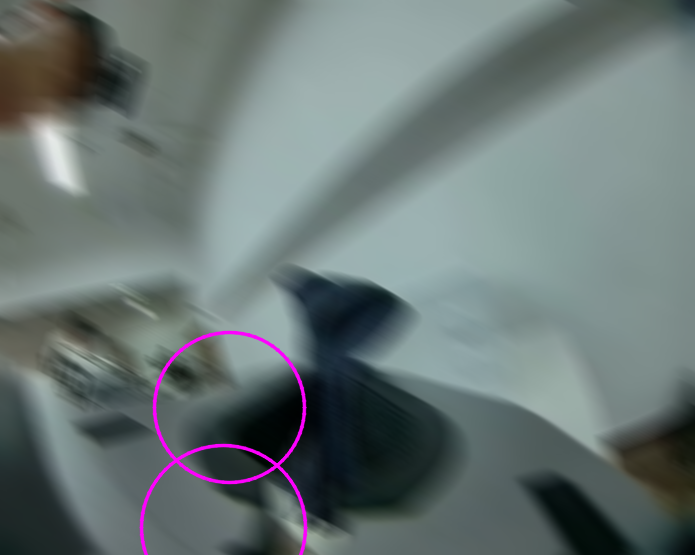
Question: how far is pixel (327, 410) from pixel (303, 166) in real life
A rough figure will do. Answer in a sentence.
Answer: The vector from pixel (303, 166) to pixel (327, 410) has a length of 919 millimeters.

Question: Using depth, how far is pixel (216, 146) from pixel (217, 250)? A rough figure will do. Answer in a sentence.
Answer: Going straight from pixel (216, 146) to pixel (217, 250) covers 1030 millimeters.

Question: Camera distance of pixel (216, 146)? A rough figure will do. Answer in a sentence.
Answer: Pixel (216, 146) is at a depth of 1421 millimeters.

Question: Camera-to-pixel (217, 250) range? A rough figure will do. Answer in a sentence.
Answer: Measured from the camera, pixel (217, 250) is 1734 millimeters away.

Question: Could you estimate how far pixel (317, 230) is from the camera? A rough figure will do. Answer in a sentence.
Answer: The scene depth at pixel (317, 230) is 1047 millimeters.

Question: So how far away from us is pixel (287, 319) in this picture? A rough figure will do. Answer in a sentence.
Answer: From where the picture was taken, pixel (287, 319) is about 1434 millimeters away.

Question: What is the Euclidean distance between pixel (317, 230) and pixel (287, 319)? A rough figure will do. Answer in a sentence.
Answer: distance from pixel (317, 230) to pixel (287, 319) is roughly 752 millimeters

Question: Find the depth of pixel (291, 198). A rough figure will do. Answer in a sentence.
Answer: Pixel (291, 198) appears at a camera distance of 878 millimeters.

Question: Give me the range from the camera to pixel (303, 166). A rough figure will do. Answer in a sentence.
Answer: The distance between the camera and pixel (303, 166) comes out to 791 millimeters.

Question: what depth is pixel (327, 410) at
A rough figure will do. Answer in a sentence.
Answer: Relative to the camera, pixel (327, 410) sits at a depth of 90 millimeters.

